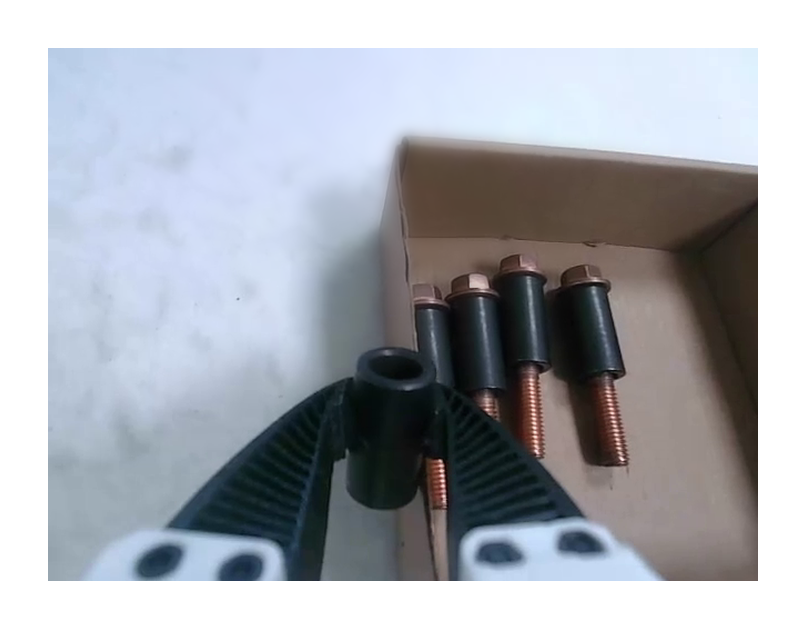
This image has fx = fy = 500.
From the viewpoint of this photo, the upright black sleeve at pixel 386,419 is 118 millimetres away.
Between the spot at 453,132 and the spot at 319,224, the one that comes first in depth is the spot at 319,224.
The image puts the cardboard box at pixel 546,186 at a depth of 190 millimetres.
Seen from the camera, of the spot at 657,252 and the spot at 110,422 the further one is the spot at 657,252.
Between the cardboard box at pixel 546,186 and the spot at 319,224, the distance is 92 millimetres.
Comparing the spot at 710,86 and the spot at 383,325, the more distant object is the spot at 710,86.
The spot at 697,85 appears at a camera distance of 299 millimetres.
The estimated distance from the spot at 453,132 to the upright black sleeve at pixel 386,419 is 171 millimetres.
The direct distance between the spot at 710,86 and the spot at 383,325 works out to 261 millimetres.
